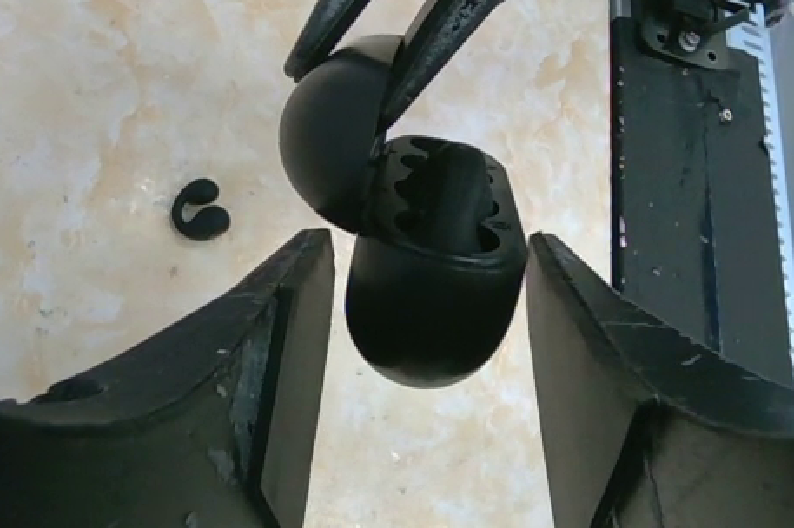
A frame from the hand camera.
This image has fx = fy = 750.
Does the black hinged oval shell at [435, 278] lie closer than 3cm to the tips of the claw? No.
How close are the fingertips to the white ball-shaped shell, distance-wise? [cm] This image doesn't seem to have a white ball-shaped shell in it.
